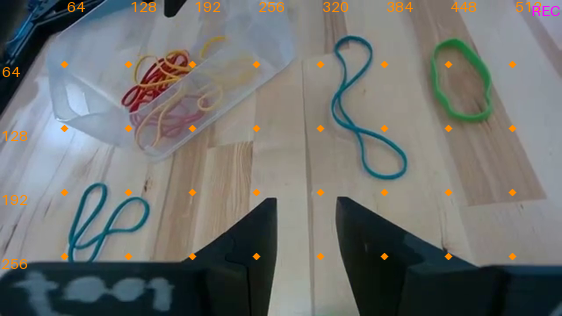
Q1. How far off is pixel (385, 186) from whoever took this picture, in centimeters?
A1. approx. 18.5 centimeters

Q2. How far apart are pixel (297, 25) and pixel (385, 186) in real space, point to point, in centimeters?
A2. approx. 19.4 centimeters

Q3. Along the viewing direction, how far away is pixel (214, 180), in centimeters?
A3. approx. 23.1 centimeters

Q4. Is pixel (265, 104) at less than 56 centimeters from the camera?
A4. yes

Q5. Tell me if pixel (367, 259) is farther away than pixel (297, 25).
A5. no

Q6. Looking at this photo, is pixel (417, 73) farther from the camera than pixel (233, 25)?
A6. no

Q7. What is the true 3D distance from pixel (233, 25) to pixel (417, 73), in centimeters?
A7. approx. 21.4 centimeters

